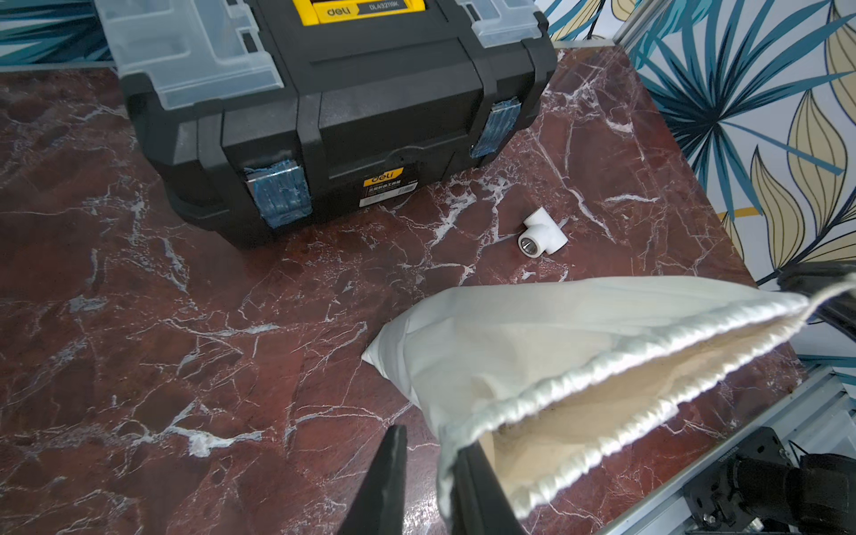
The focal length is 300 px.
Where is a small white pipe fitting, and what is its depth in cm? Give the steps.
Position in the image: (542, 238)
Opposite edges: (521, 250), (555, 223)
Size in pixels = √((555 − 521)² + (250 − 223)²) = 43 px
Actual size ≈ 6.1 cm
Distance from the camera = focal length × actual size / size in pixels = 300 × 6.1 / 43 = 42.6 cm
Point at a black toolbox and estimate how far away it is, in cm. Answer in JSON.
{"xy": [295, 119], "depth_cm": 23.3}
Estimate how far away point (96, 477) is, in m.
0.273
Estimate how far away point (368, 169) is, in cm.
30.8
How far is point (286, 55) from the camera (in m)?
0.236
